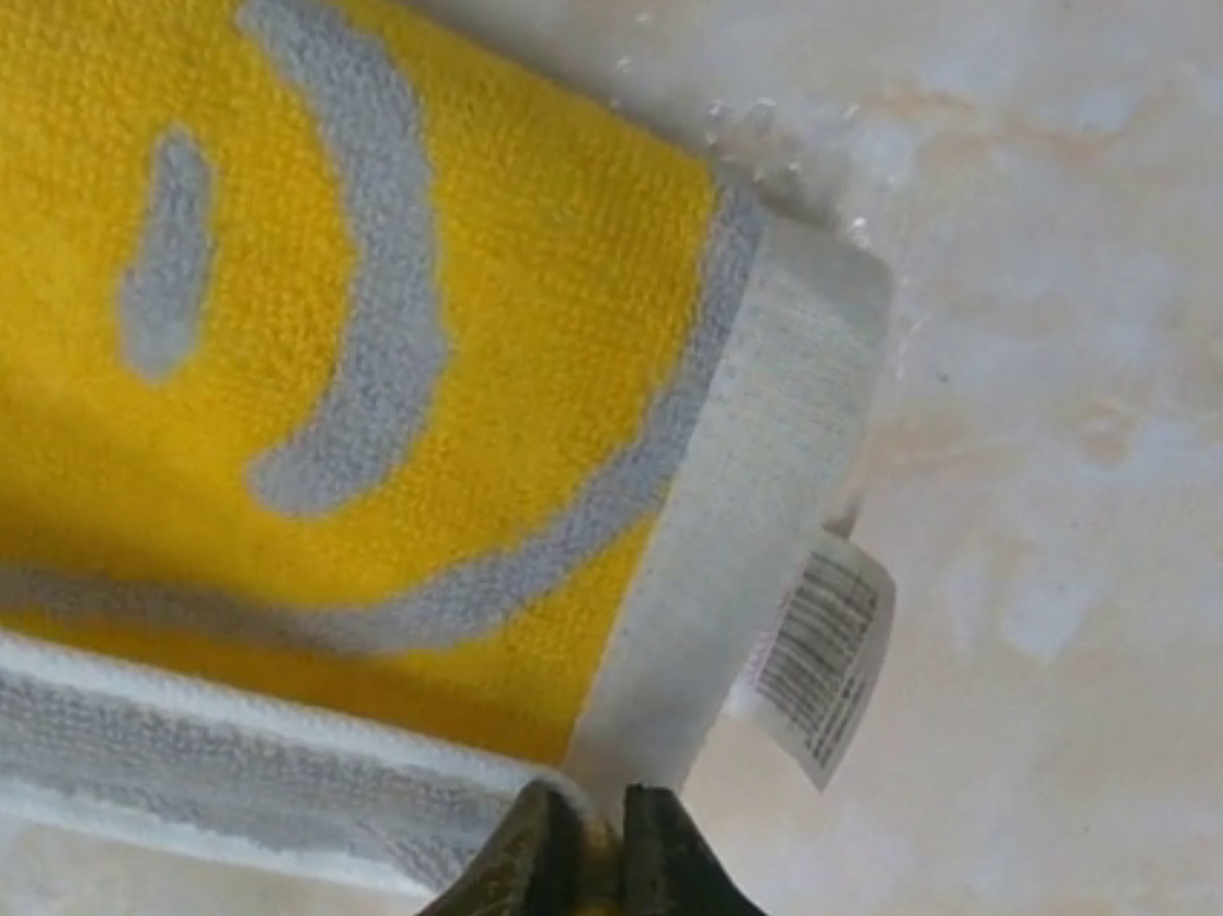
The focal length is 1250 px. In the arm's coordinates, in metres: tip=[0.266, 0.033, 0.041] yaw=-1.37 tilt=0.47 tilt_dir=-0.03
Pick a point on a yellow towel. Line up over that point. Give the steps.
Yellow towel: pixel (50, 288)
Going straight down, the gripper lands at: (593, 743)
Error right in the picture ~ -0.059 m
Error up in the picture ~ 0.059 m
Picture right, in the arm's axes = (cos(yaw), sin(yaw)) = (cos(-1.37), sin(-1.37)) = (0.199, -0.980)
Picture up, in the arm's axes = (-sin(yaw), cos(yaw)) = (0.980, 0.199)
Move = error right * picture right + error up * picture up = -0.059 * (0.199, -0.980) + 0.059 * (0.980, 0.199) = (0.046, 0.070) m
Goal = tip + move = (0.266, 0.033) + (0.046, 0.070) = (0.312, 0.103) m
Distance to move = sqrt(0.046**2 + 0.070**2) = 0.084 m
Lined up to begin with (within 0.02 m)? 0.084 >= 0.02, so no
